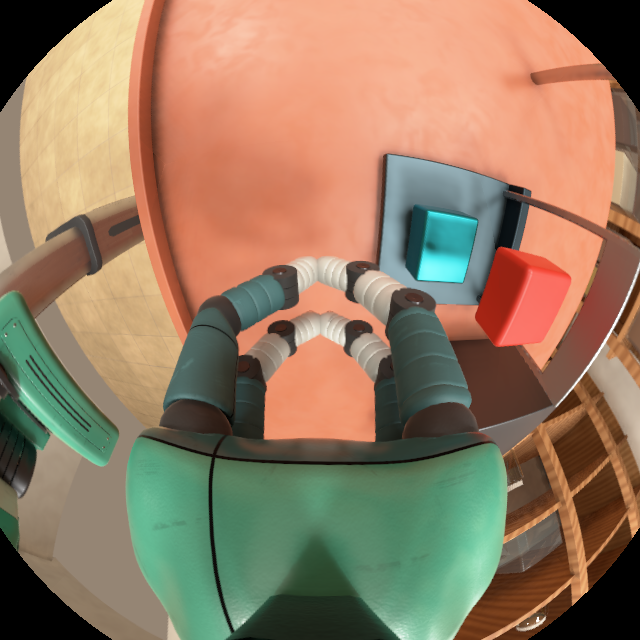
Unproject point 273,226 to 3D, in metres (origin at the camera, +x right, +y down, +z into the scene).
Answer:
(-0.041, -0.083, 0.189)

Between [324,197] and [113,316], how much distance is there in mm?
1939

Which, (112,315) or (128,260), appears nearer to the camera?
(128,260)

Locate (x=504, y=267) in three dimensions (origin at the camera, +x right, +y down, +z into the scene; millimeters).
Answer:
(95, -27, 90)

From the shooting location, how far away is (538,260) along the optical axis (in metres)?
0.083

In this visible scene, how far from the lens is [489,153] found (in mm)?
133

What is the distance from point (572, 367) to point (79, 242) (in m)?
0.614

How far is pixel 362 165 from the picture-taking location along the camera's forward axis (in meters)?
0.156

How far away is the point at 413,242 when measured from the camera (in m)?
0.170

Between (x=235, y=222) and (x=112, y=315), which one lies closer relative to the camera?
(x=235, y=222)

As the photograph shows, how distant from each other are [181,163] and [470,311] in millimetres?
348

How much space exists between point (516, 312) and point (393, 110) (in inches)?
6.89

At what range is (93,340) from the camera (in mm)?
1443

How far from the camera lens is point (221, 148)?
0.144 metres

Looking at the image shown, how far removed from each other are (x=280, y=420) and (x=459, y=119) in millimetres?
482

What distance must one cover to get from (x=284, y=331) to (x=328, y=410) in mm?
273

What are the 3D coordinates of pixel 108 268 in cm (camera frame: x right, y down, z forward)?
(-140.1, -34.1, 103.8)

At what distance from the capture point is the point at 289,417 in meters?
0.374

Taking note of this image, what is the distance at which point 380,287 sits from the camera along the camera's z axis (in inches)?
3.54

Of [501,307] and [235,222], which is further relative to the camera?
[235,222]

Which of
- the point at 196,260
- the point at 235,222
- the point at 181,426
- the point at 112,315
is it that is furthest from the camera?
the point at 112,315

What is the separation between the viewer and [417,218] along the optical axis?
15.7 cm

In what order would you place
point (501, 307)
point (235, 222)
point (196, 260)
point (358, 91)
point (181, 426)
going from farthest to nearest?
1. point (196, 260)
2. point (235, 222)
3. point (358, 91)
4. point (501, 307)
5. point (181, 426)
